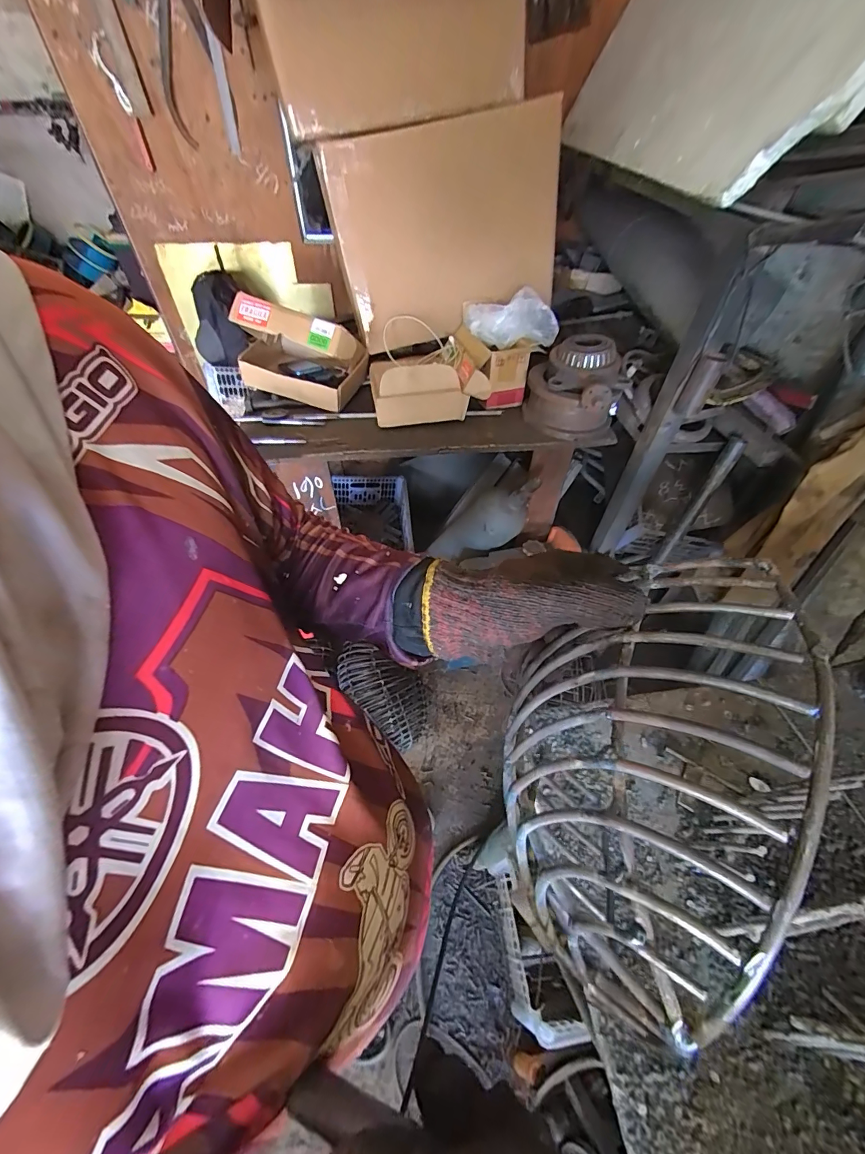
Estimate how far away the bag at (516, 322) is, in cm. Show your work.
Opposite edges: (462, 321), (556, 317)
Actual size ≈ 23.9 cm
Size in pixels = √((556 − 462)² + (321 − 317)²) = 94 px
Focal length ≈ 420 px
Depth = focal length × actual size / size in pixels = 420 × 23.9 / 94 = 106.8 cm
